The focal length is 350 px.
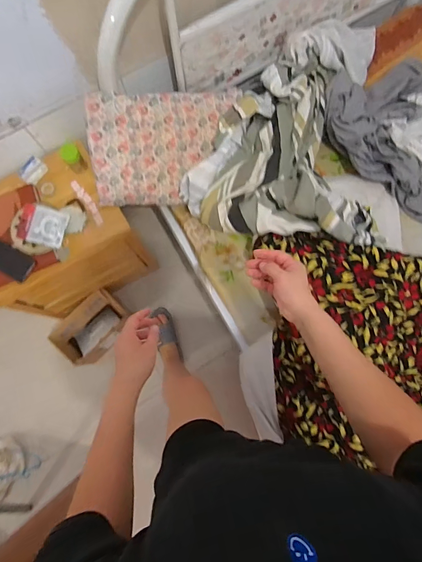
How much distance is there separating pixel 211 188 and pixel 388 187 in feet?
1.86

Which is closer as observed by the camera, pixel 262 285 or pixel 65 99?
pixel 262 285

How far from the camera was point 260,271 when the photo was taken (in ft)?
1.94

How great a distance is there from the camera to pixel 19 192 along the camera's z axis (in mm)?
1054

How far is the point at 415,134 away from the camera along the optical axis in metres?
1.04

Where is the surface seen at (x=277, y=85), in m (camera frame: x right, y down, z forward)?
(0.210, -0.620, 1.102)

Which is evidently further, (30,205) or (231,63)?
(231,63)

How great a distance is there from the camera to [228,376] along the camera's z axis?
1.35 m

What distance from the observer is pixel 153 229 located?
1593mm

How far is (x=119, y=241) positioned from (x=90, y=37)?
1.730 ft

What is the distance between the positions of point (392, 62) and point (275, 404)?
1.25m

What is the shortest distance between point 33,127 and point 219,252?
26.42 inches

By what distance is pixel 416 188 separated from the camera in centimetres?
107.3

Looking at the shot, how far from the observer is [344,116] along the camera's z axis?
3.515ft

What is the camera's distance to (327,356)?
0.49 metres

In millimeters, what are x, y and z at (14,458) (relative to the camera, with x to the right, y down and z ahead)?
(-792, 717, 1403)

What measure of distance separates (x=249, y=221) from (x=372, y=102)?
58.1cm

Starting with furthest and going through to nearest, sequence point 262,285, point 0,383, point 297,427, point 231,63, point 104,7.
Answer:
point 0,383 → point 231,63 → point 297,427 → point 104,7 → point 262,285

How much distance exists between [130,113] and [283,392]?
2.967 feet

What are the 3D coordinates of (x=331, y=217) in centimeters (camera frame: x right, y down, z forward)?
(32.8, -17.2, 94.3)

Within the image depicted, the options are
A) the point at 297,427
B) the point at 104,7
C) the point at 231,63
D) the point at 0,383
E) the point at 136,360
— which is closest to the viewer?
the point at 136,360

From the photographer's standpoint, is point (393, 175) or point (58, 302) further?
point (58, 302)

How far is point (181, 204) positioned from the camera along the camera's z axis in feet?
3.73
